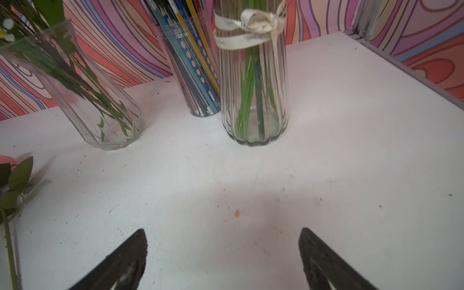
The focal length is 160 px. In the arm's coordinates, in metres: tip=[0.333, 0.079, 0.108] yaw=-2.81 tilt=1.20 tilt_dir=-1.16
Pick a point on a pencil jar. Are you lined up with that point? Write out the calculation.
Pencil jar: pixel (182, 25)
Where the gripper would land if lowered vertically: (243, 264)
Gap right in the image ≈ -0.047 m
Gap up in the image ≈ 0.226 m
Image right, in the arm's axes = (cos(yaw), sin(yaw)) = (cos(-2.81), sin(-2.81)) = (-0.946, -0.326)
Image up, in the arm's axes = (-sin(yaw), cos(yaw)) = (0.326, -0.946)
Move = gap right × image right + gap up × image up = -0.047 × (-0.946, -0.326) + 0.226 × (0.326, -0.946) = (0.118, -0.198) m
Target = tip + move = (0.333, 0.079) + (0.118, -0.198) = (0.451, -0.119) m
Distance to move = √(0.118² + (-0.198)²) = 0.230 m
Lined up (within 0.02 m)? 0.230 ≥ 0.02, so no
